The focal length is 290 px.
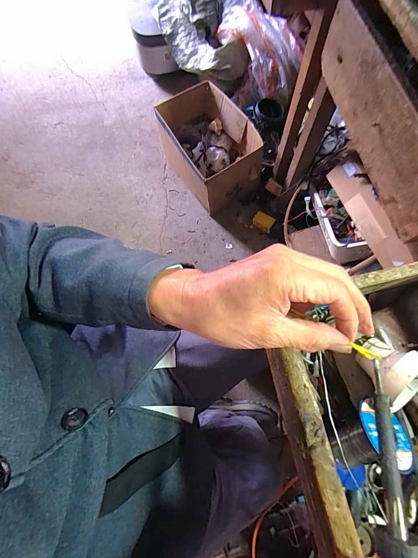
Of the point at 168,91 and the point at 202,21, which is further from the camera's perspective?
the point at 168,91

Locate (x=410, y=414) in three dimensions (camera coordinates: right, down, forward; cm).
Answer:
(22.5, 14.9, 31.5)

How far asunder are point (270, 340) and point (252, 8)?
1373 millimetres

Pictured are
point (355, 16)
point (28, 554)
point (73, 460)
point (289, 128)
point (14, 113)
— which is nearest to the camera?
point (28, 554)

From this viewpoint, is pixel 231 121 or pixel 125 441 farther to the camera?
pixel 231 121

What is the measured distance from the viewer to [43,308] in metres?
0.316

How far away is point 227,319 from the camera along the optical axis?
20.7 centimetres

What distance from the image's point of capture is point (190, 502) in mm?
427

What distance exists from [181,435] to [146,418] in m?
0.064

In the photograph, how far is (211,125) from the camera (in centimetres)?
103.3

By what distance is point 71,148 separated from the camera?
1.181 m

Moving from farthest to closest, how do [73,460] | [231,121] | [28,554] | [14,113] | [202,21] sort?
[14,113] → [202,21] → [231,121] → [73,460] → [28,554]

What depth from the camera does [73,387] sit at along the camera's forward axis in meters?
0.323

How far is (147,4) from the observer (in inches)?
41.50

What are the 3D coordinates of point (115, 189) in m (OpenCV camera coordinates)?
(-0.372, -0.367, 1.157)

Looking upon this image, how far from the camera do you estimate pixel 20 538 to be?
8.51 inches

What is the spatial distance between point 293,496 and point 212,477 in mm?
546

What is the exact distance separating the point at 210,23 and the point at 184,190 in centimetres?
72.0

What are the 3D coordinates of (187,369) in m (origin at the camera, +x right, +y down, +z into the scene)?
(-0.030, 0.136, 0.466)

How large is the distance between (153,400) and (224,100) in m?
0.987

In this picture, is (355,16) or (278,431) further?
(278,431)

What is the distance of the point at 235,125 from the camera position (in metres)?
0.987

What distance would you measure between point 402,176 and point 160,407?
0.474m
